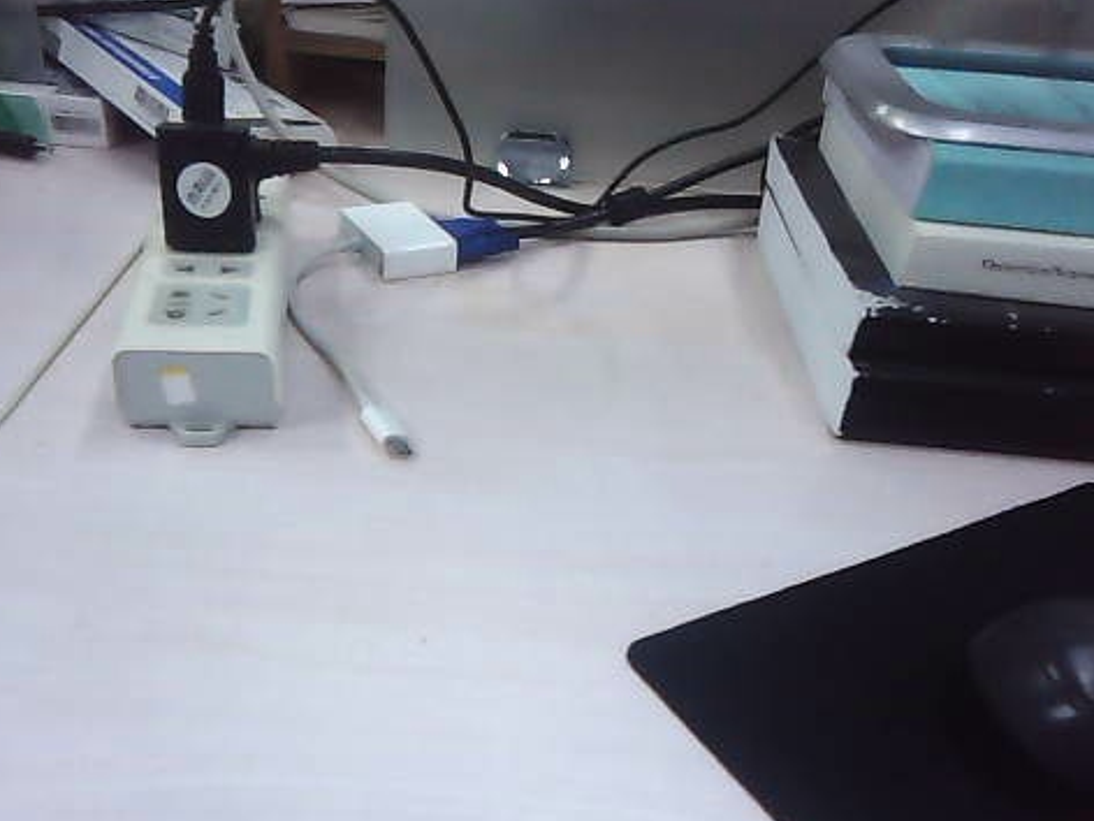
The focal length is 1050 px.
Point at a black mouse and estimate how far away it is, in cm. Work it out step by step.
Location: (1081, 678)
Opposite edges: (1077, 599), (1077, 789)
Size in the image = 789 - 599 = 190 px
Actual size ≈ 5.0 cm
Depth = focal length · actual size / size in the image = 1050 · 5.0 / 190 = 27.6 cm
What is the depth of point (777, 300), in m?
0.51
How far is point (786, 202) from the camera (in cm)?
50.6
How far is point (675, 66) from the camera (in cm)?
58.2
